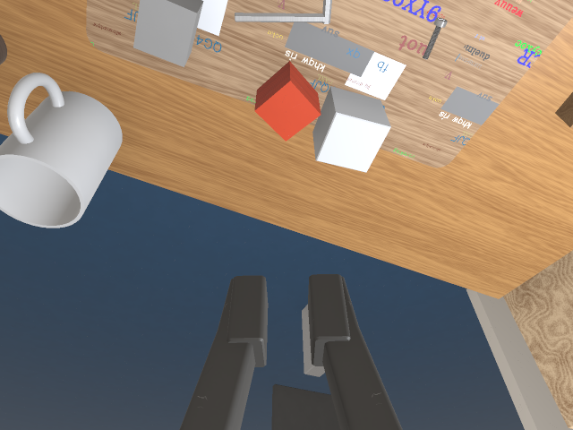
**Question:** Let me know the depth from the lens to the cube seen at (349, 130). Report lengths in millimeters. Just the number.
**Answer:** 320

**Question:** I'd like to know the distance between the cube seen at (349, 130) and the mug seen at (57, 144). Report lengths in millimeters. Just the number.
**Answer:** 233

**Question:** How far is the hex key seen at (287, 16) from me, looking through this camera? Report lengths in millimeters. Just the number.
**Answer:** 299

